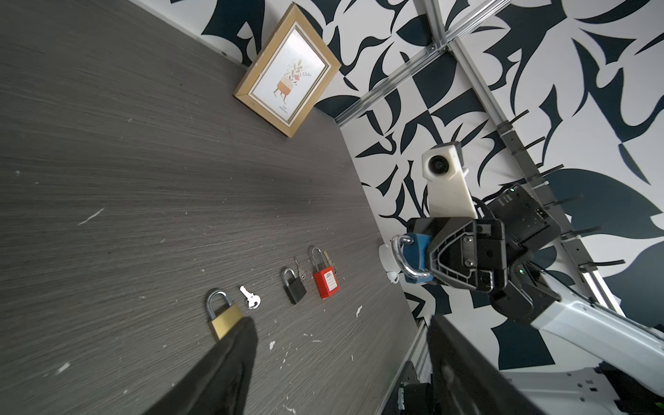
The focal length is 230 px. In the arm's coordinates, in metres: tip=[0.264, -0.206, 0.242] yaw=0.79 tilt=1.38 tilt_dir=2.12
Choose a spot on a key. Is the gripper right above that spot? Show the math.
Key: pixel (249, 298)
Spot straight below the gripper: (126, 399)
Offset right in the picture ≈ 0.084 m
Offset up in the picture ≈ 0.106 m
Picture right, in the arm's axes = (cos(yaw), sin(yaw)) = (cos(0.79), sin(0.79)) = (0.704, 0.710)
Picture up, in the arm's axes = (-sin(yaw), cos(yaw)) = (-0.710, 0.704)
Move = offset right · picture right + offset up · picture up = 0.084 · (0.704, 0.710) + 0.106 · (-0.710, 0.704) = (-0.016, 0.134) m
Goal = tip + move = (0.264, -0.206) + (-0.016, 0.134) = (0.248, -0.072) m
Length of the move = √((-0.016)² + 0.134²) = 0.135 m
Lined up (within 0.02 m)? 0.135 ≥ 0.02, so no
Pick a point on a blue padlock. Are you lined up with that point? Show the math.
Blue padlock: pixel (414, 256)
Spot straight below the gripper: (126, 399)
Offset right in the picture ≈ 0.084 m
Offset up in the picture ≈ 0.070 m
Picture right, in the arm's axes = (cos(yaw), sin(yaw)) = (cos(0.79), sin(0.79)) = (0.704, 0.710)
Picture up, in the arm's axes = (-sin(yaw), cos(yaw)) = (-0.710, 0.704)
Move = offset right · picture right + offset up · picture up = 0.084 · (0.704, 0.710) + 0.070 · (-0.710, 0.704) = (0.009, 0.109) m
Goal = tip + move = (0.264, -0.206) + (0.009, 0.109) = (0.273, -0.097) m
Length of the move = √(0.009² + 0.109²) = 0.109 m
Lined up (within 0.02 m)? 0.109 ≥ 0.02, so no
